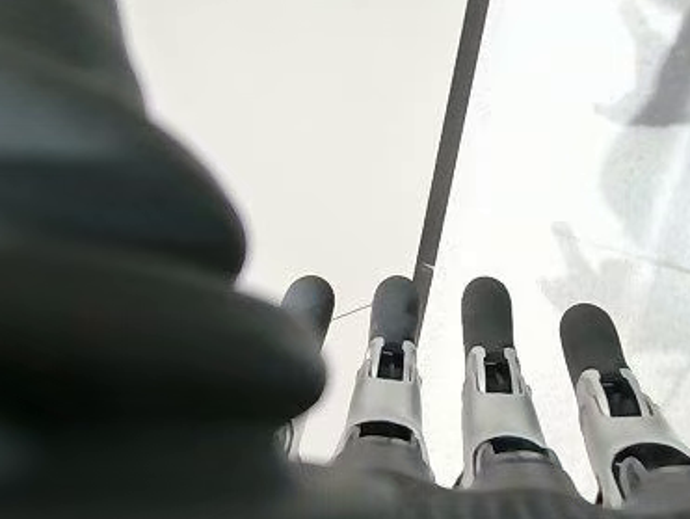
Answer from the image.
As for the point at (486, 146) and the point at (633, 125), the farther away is the point at (486, 146).
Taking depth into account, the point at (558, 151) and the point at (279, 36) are 39 centimetres apart.
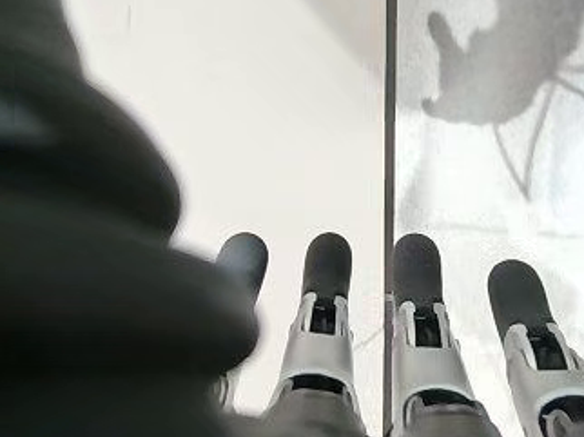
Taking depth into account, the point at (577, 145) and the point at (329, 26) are 31 centimetres apart.
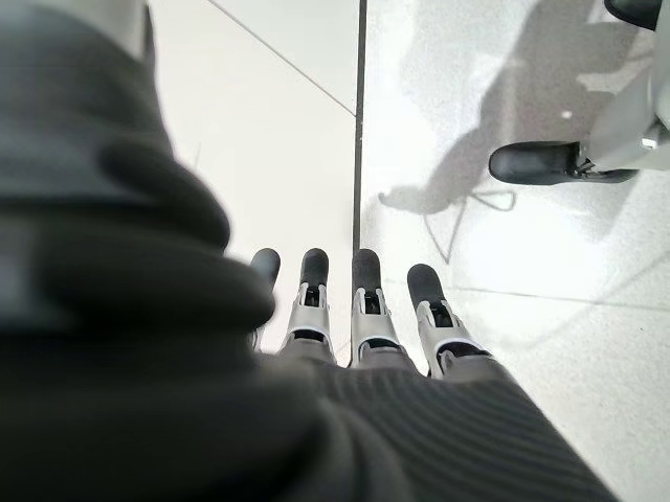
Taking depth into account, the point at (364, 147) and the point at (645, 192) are 45 centimetres apart.
